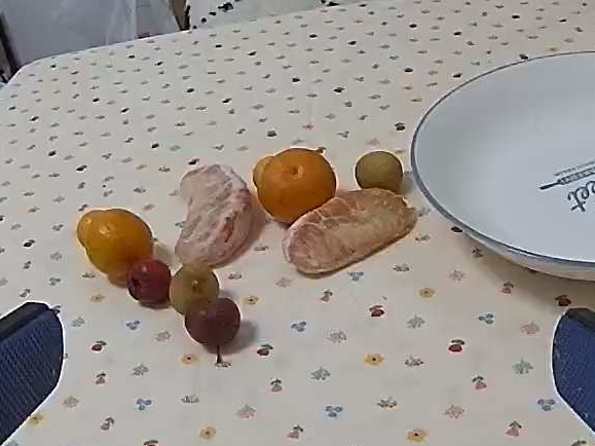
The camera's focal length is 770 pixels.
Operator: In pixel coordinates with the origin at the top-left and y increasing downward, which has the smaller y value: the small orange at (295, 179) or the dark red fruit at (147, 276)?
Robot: the small orange
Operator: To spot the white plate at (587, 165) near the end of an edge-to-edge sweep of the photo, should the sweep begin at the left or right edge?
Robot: left
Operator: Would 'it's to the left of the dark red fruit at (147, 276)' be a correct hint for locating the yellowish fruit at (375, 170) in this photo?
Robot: no
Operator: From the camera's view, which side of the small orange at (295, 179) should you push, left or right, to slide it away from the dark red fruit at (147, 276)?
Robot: left
